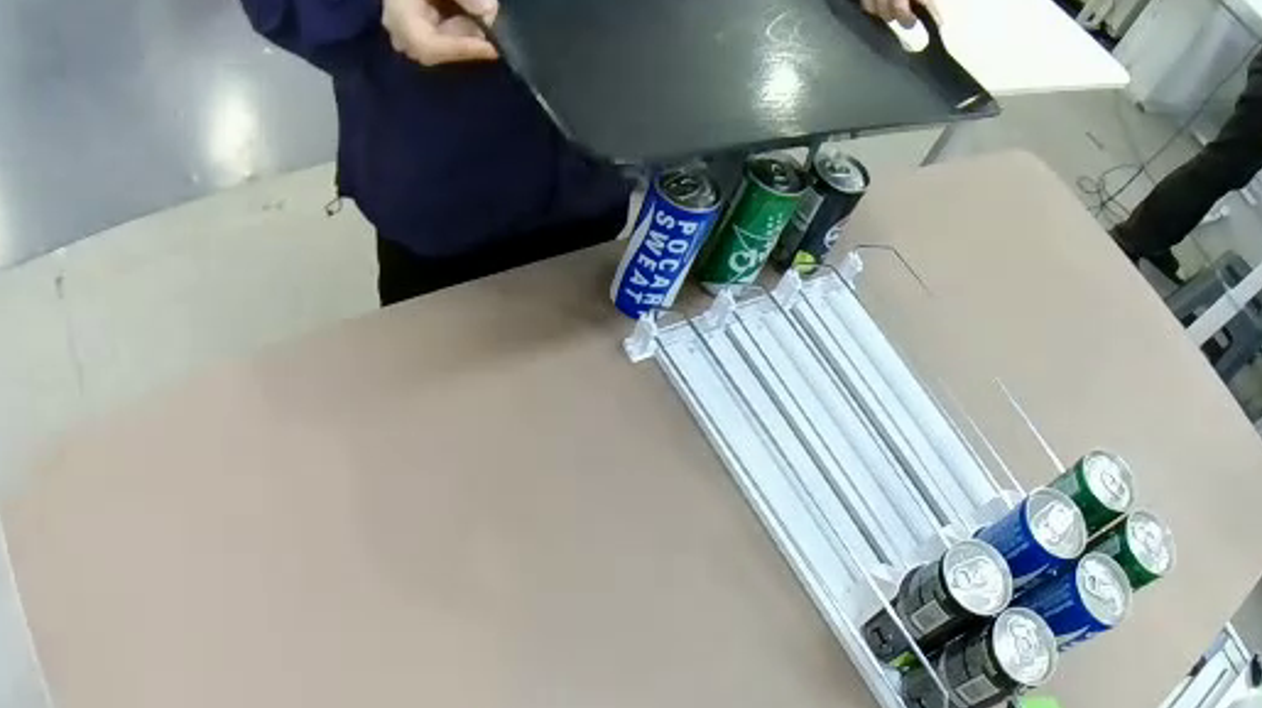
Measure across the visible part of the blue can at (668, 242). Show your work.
Real size ≈ 4.9 cm
Edges: (635, 229), (696, 254)
Size in pixels = sqrt((696 - 635)^2 + (254 - 229)^2) = 66 px
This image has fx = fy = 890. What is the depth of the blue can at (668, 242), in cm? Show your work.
Distance from the camera = focal length * real size / size in pixels = 890 * 4.9 / 66 = 66.1 cm
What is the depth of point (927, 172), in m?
0.94
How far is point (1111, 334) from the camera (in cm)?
92.1
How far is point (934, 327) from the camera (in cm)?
81.5
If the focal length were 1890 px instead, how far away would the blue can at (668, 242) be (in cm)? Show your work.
Distance from the camera = focal length * real size / size in pixels = 1890 * 4.9 / 66 = 140.3 cm
